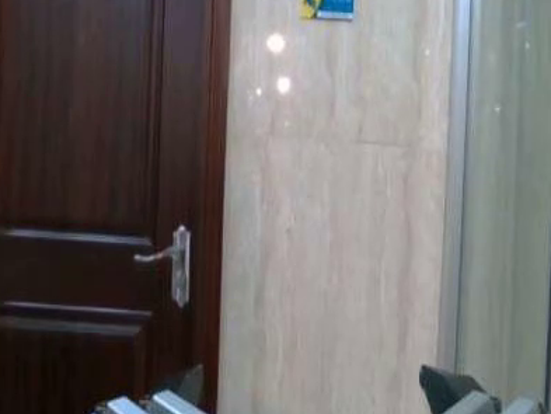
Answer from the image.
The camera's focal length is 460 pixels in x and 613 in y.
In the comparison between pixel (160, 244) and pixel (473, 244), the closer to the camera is pixel (473, 244).
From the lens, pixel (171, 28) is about 1142mm away.
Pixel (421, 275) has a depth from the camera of 1026mm.
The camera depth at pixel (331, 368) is 1026mm.
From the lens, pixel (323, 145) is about 1034mm away.
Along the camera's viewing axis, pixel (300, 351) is 1028mm out.
